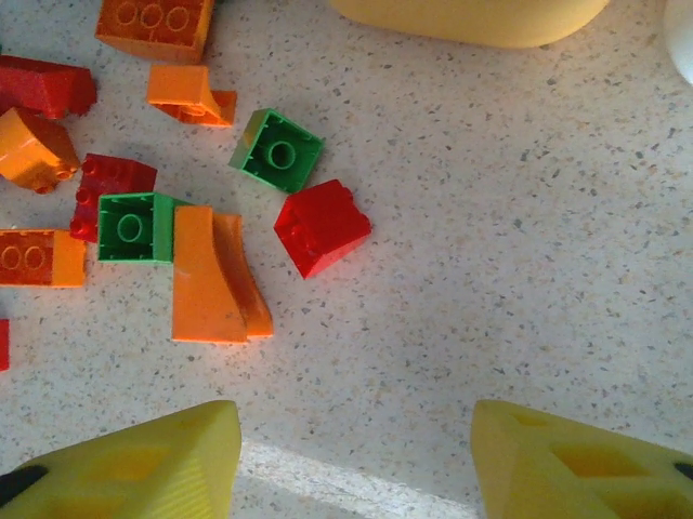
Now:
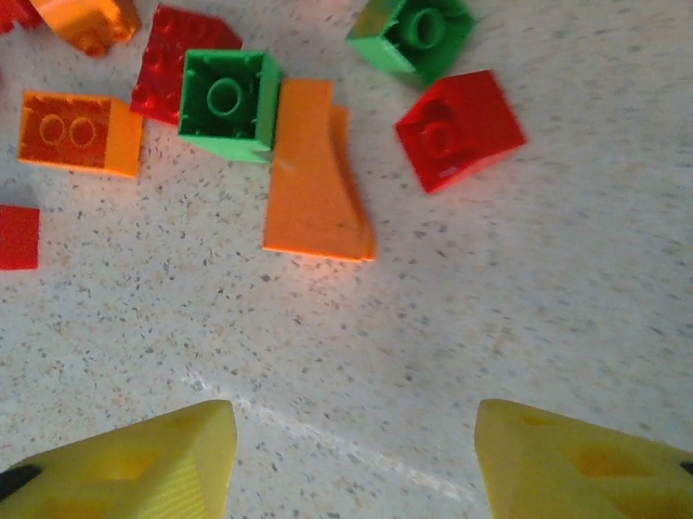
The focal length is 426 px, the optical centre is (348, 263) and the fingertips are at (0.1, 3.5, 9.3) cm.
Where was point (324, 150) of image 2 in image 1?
[210, 258]
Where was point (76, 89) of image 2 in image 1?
[32, 219]
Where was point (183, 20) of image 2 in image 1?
[104, 164]
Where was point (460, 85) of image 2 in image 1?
[307, 198]
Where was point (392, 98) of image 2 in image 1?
[273, 204]
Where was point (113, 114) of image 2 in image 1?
[56, 241]
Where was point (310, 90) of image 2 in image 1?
[196, 213]
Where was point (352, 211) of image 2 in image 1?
[236, 304]
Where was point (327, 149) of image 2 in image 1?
[212, 257]
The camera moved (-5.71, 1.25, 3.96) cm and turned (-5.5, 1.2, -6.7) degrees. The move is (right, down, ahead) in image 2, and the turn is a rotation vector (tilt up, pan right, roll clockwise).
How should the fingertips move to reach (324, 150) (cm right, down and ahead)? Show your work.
Match in image 1: (210, 258)
Lens distortion: small
With the camera's turn undone = (210, 258) rotated by (5.5, -1.2, 6.7) degrees = (203, 200)
Parallax in x = 203 - 324 = -121 px
Pixels from centre = 203 - 348 = -145 px
Depth = (focal length * move right - pixels from centre * move ahead) / parallax = (426 * (-5.71) - (-145) * 3.96) / (-121) = (-2432.46 - (-574.2)) / (-121) = -1858.26 / (-121) = 15.4 cm
Right of the camera = (x - centre x) * depth / focal length = (324 - 348) * 15.4 / 426 = -0.9 cm
Down from the camera = (y - centre y) * depth / focal length = (150 - 263) * 15.4 / 426 = -4.1 cm
From the fingertips = (right, down, depth) - fingertips = (-0.9, -4.1, 15.4) - (0.1, 3.5, 9.3) = (-1.0, -7.6, 6.1) cm
Would the fingertips close on that exact spot? no
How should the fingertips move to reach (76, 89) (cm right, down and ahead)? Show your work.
Match in image 1: (32, 219)
Lens distortion: small
With the camera's turn undone = (32, 219) rotated by (5.5, -1.2, 6.7) degrees = (22, 137)
Parallax in x = 22 - 76 = -54 px
Pixels from centre = 22 - 348 = -326 px
Depth = (focal length * move right - pixels from centre * move ahead) / parallax = (426 * (-5.71) - (-326) * 3.96) / (-54) = (-2432.46 - (-1290.96)) / (-54) = -1141.5 / (-54) = 21.1 cm
Right of the camera ≈ -13.7 cm
Down from the camera ≈ -8.8 cm
From the fingertips = (right, down, depth) - fingertips = (-13.7, -8.8, 21.1) - (0.1, 3.5, 9.3) = (-13.8, -12.3, 11.8) cm
Would the fingertips close on that exact spot? no
